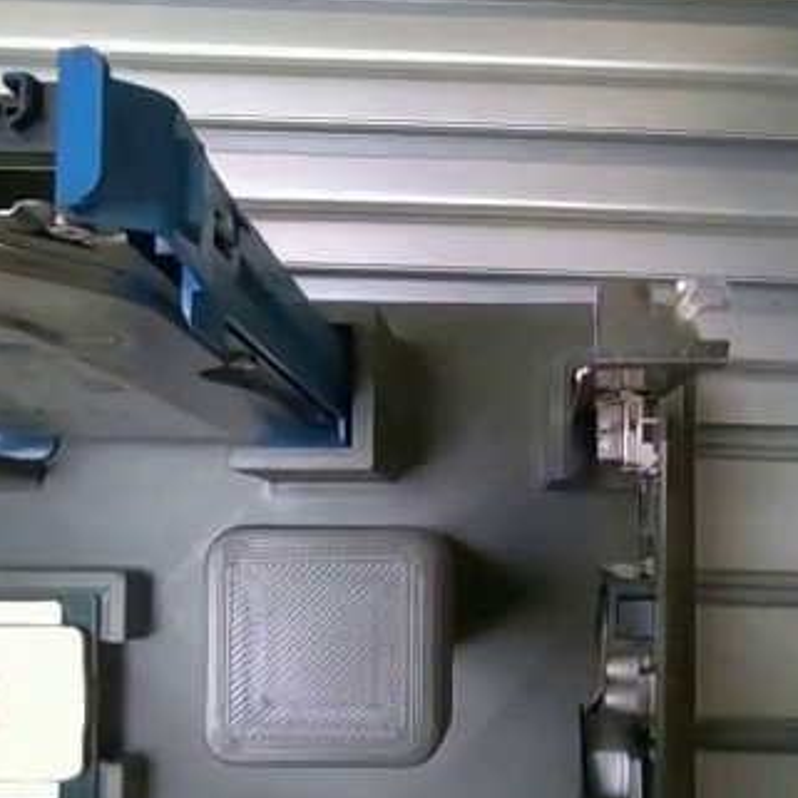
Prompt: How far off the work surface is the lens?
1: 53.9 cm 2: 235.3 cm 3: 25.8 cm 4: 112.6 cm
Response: 3: 25.8 cm

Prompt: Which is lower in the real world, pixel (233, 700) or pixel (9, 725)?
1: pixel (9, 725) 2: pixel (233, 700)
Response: 1: pixel (9, 725)

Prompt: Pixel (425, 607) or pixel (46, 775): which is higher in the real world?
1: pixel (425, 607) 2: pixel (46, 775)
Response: 1: pixel (425, 607)

